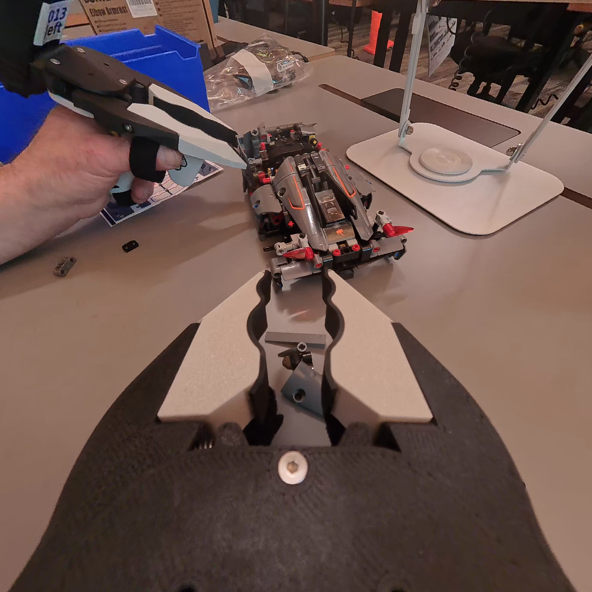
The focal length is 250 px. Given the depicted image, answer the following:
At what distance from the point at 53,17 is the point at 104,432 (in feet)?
0.945

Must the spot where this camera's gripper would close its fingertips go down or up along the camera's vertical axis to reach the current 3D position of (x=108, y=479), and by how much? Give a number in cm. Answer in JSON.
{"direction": "down", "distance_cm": 5.2}

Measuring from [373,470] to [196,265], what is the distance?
0.787 feet

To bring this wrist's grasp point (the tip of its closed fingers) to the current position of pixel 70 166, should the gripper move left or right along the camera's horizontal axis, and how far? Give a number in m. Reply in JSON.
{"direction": "left", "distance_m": 0.196}

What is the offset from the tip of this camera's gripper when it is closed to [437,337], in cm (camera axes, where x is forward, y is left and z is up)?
(4.1, -10.9, -4.7)

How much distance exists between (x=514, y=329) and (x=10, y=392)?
15.20 inches

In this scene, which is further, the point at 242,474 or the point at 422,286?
the point at 422,286

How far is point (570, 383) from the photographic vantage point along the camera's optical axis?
0.556 ft

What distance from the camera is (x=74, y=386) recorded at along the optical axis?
0.186 metres

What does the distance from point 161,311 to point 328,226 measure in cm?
16.3

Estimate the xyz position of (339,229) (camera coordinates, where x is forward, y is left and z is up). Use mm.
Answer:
(196, -34, 52)

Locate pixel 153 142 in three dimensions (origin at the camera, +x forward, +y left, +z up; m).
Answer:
(0.215, 0.123, 0.132)

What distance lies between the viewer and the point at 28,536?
0.138 meters

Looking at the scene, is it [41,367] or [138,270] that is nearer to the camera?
[41,367]

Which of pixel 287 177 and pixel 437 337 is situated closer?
pixel 437 337

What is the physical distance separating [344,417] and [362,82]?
673 millimetres

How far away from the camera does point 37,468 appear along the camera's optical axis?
0.514 feet

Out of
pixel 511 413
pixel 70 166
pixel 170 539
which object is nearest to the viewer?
pixel 170 539

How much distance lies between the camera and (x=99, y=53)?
0.717 feet

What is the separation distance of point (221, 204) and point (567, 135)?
501 mm

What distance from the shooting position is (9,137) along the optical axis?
307 millimetres

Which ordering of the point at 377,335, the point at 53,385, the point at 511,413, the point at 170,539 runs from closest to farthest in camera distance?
the point at 170,539 → the point at 377,335 → the point at 511,413 → the point at 53,385

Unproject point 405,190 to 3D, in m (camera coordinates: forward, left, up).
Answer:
(0.297, -0.131, 0.126)

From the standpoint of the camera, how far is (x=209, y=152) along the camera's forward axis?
9.05 inches

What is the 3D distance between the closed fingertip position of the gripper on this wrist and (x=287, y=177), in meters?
0.113

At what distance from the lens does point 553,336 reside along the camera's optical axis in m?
0.189

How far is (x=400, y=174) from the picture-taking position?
0.318 m
